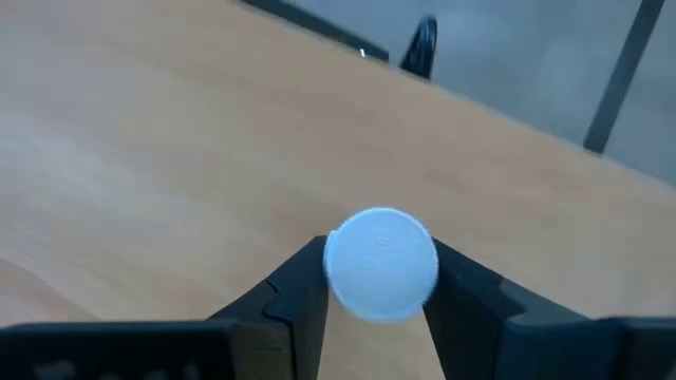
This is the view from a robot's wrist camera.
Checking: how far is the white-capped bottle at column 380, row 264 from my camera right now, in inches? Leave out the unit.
3.2
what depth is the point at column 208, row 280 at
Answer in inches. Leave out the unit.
5.5
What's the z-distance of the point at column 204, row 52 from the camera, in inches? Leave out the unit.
5.6
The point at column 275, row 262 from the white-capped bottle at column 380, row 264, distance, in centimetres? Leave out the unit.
7.1
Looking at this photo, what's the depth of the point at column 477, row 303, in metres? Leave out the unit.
0.067
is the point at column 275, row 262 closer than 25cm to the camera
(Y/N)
Y
